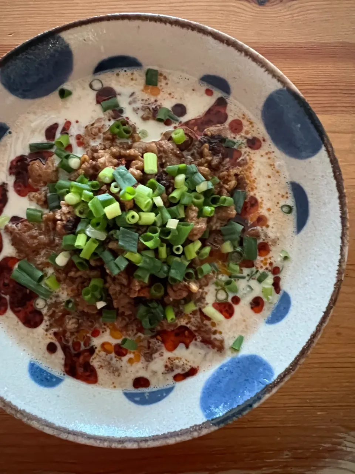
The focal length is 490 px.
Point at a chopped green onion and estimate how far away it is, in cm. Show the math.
Location: (30, 284)
Endpoints: (12, 271), (49, 296)
Size in pixels = √((49 − 12)² + (296 − 271)²) = 45 px
Actual size ≈ 2.3 cm
Depth = focal length × actual size ÷ size in pixels = 490 × 2.3 ÷ 45 = 25.0 cm
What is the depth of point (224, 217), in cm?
25.2
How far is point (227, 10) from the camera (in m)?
0.270
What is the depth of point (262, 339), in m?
0.256
